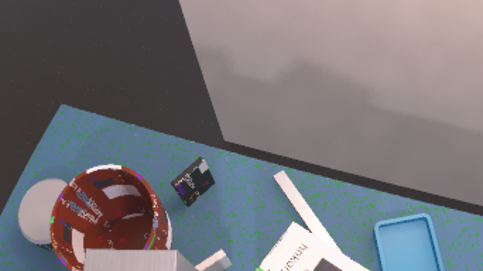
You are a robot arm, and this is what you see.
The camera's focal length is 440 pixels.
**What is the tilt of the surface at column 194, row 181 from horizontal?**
89°

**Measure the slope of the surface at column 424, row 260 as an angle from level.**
0°

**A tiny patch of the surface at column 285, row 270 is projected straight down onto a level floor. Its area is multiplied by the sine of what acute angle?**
90°

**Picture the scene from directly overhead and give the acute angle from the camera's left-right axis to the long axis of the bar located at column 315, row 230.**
61°

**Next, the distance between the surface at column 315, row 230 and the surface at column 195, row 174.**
0.142 metres

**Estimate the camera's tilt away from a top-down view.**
31°

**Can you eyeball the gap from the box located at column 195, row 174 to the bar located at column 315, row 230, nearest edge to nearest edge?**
0.068 metres

